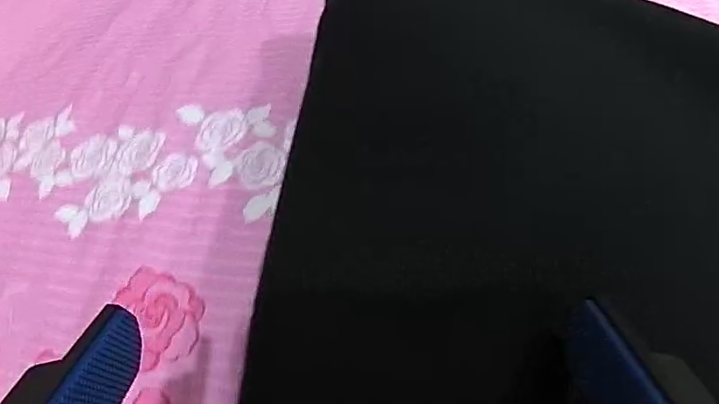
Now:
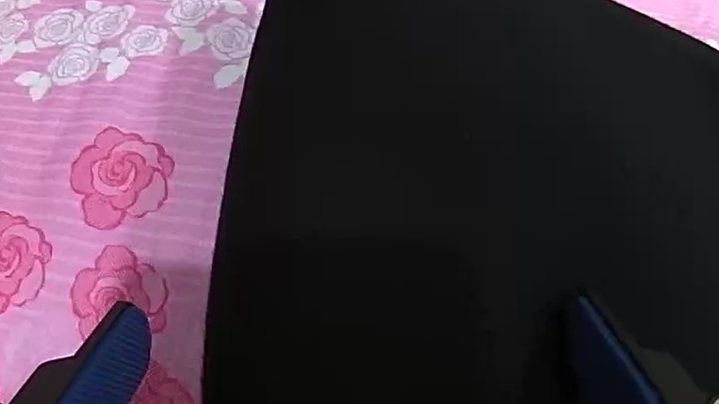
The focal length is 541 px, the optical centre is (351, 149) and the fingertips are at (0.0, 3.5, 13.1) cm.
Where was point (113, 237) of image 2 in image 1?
[148, 380]
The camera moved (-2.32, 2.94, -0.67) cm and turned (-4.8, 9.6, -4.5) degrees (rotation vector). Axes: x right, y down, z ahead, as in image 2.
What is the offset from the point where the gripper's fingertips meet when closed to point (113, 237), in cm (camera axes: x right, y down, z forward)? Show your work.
Match in image 1: (148, 380)
Lens distortion: too large to triangulate
Depth ≈ 15.5 cm
Right of the camera ≈ -7.4 cm
Down from the camera ≈ 2.7 cm
From the fingertips = (right, down, depth) − fingertips = (-7.4, 2.7, 15.5) − (0.0, 3.5, 13.1) = (-7.4, -0.8, 2.4) cm
Is that point where the fingertips would close? no
